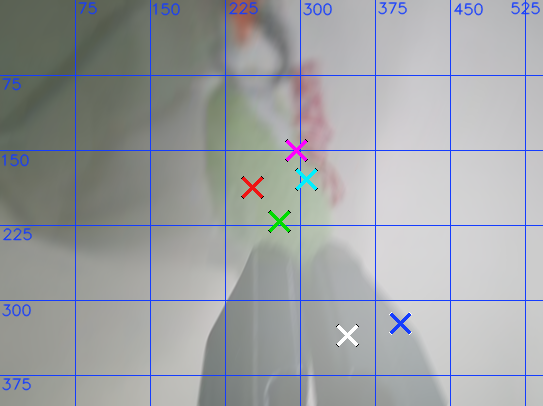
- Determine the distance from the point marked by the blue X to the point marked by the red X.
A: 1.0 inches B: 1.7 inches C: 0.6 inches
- B
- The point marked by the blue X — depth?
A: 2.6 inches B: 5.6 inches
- A
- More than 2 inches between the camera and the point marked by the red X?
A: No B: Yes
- B
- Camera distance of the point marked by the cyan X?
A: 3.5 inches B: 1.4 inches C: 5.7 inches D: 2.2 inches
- A
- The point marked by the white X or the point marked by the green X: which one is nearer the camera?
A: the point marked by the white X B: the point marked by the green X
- A
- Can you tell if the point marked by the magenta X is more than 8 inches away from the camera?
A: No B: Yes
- A
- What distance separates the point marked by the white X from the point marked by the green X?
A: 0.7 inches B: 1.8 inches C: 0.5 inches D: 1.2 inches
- D
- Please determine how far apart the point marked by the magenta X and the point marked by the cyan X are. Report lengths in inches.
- 0.3 inches
